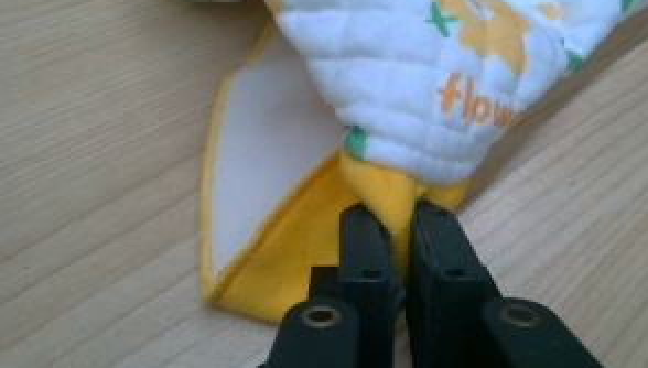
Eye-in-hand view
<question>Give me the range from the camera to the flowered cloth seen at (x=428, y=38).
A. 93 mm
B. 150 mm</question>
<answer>A.</answer>
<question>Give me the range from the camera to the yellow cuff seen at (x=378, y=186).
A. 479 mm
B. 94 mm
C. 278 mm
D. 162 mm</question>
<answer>B.</answer>
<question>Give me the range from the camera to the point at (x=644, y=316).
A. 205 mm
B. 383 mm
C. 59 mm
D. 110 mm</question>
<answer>D.</answer>
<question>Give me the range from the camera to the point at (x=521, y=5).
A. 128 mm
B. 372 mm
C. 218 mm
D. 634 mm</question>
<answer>A.</answer>
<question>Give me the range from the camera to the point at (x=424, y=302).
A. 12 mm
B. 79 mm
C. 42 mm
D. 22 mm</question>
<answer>B.</answer>
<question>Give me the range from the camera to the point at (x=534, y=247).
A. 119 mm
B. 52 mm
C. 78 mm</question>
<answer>A.</answer>
